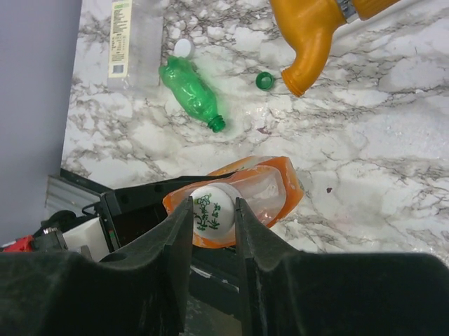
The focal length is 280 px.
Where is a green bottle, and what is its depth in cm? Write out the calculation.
Position in the image: (193, 94)
Endpoints: (167, 61), (221, 129)
Size in pixels = sqrt((221 - 167)**2 + (129 - 61)**2) = 87 px
Physical size ~ 15.7 cm
Distance from the camera = focal length * physical size / size in pixels = 280 * 15.7 / 87 = 50.5 cm
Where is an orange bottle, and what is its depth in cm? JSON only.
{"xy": [264, 180], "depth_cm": 19.8}
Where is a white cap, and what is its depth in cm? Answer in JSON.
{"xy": [184, 48], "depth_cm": 52.9}
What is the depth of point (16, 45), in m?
0.59
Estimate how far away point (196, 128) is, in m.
0.54
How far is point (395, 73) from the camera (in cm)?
39.5
